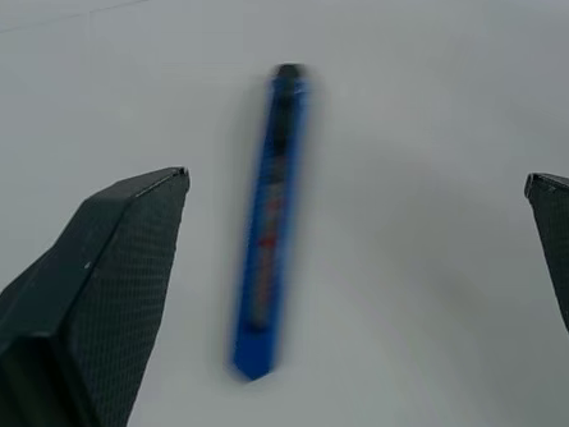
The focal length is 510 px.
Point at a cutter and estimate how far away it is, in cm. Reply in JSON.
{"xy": [267, 220], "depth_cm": 18.6}
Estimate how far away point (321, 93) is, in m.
0.231
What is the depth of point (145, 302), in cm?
7.9
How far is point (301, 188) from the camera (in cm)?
20.1
